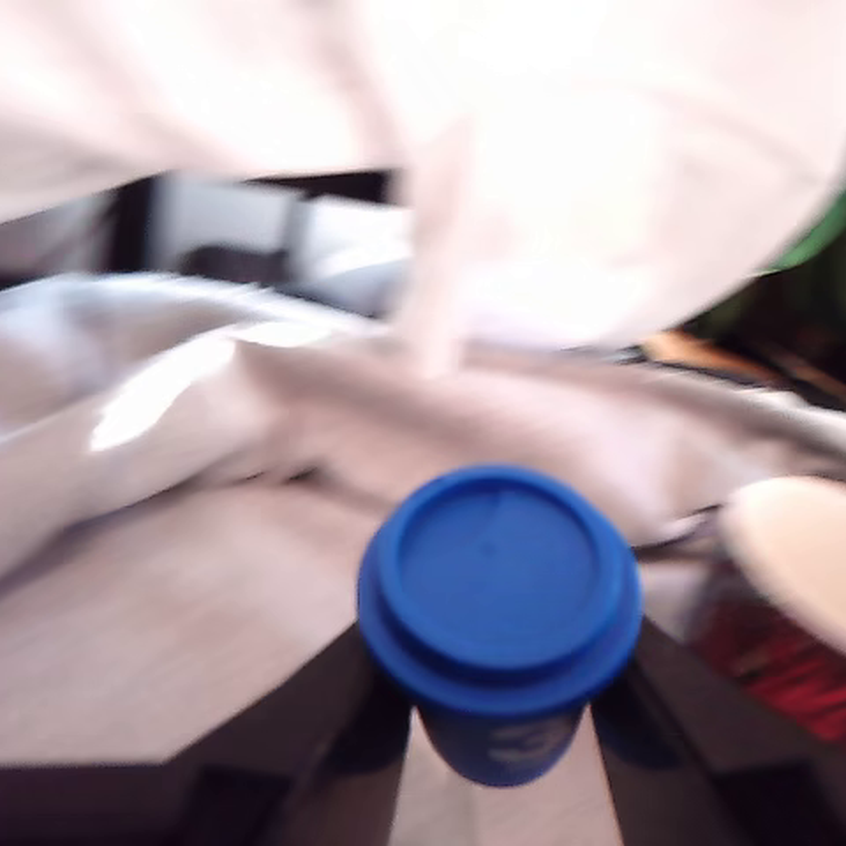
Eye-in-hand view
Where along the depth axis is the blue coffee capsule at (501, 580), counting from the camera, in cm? Close to 9.5 cm.
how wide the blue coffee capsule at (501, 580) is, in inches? Something like 1.3 in.
